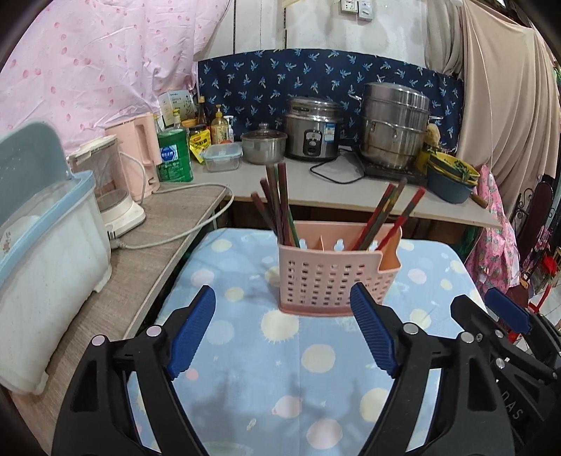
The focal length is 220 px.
Q1. Which is closer to where the photo was taken from, the pink utensil basket located at (333, 276) or the grey counter located at (350, 196)? Answer in a sentence.
A1. Weighing the pink utensil basket located at (333, 276) against the grey counter located at (350, 196) for camera distance, the nearer is the pink utensil basket.

Q2. Does the green bottle located at (174, 155) lie beyond 30 cm of the camera? (yes/no)
A2. Yes

Q3. Depth estimate for the table located at (315, 386), please. Answer in a sentence.
A3. The range from the camera to the table located at (315, 386) is 23.6 cm.

Q4. I'm wondering how far the green bottle located at (174, 155) is from the rice cooker located at (311, 129). Answer in a sentence.
A4. The rice cooker located at (311, 129) and the green bottle located at (174, 155) sit about 50.3 cm from each other.

Q5. Which of these is closer to the viewer: the navy leaf-print cloth located at (315, 77) or the point at (412, 225)? Answer in a sentence.
A5. The navy leaf-print cloth located at (315, 77) and the point at (412, 225) differ in depth, and the closer of them is the point at (412, 225).

